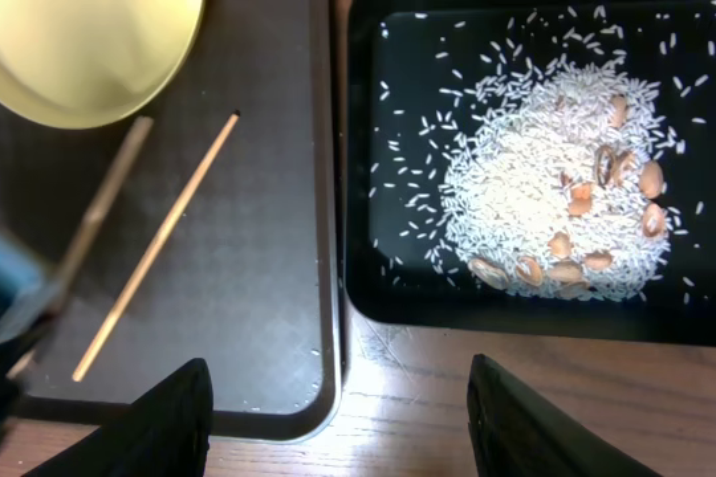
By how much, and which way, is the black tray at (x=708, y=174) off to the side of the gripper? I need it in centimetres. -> In the left-right direction, the black tray at (x=708, y=174) is displaced from the claw by 20.9 centimeters to the right.
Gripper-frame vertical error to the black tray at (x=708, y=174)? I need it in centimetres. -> In the tool frame, the up-or-down offset from the tool line to the black tray at (x=708, y=174) is 0.4 centimeters up.
